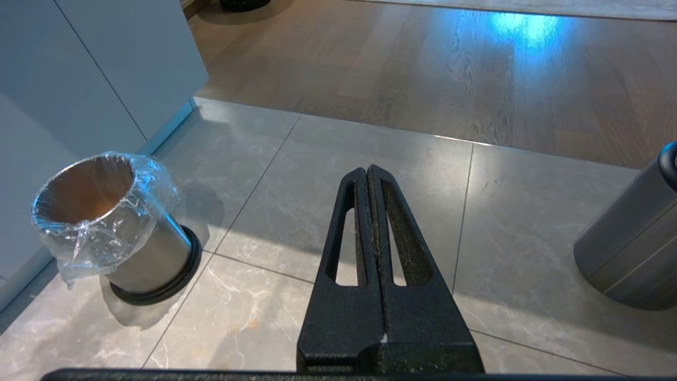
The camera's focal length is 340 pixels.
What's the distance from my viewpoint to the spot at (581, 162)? Around 36.3 inches.
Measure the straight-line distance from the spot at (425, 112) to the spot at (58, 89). They're about 37.6 inches apart.
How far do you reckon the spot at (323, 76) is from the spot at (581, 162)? Estimated: 34.1 inches.
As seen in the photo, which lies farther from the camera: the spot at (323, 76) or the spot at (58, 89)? The more distant is the spot at (323, 76).
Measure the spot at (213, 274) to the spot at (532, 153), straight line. They're about 35.7 inches apart.
